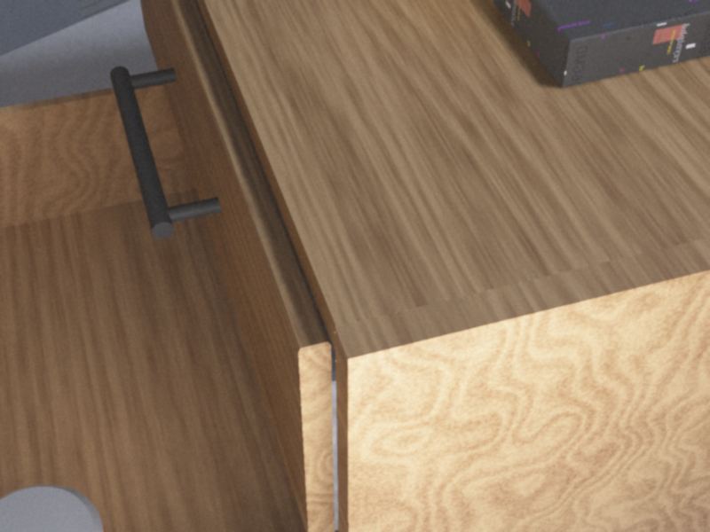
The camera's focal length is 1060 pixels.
Tell me how far into the scene pixel column 43, row 270 sits, measured from the camera. Answer in mm.

789 mm.

depth of pixel column 33, row 477
Answer in mm.

664 mm.

farther from camera: pixel column 667, row 269 or pixel column 382, row 48?

Pixel column 382, row 48.

What depth does the camera see pixel column 27, row 291 at? Answer in mm.

774 mm.

What depth would a depth sensor at the camera report for pixel column 427, row 134? Answer in mm.

432 mm.

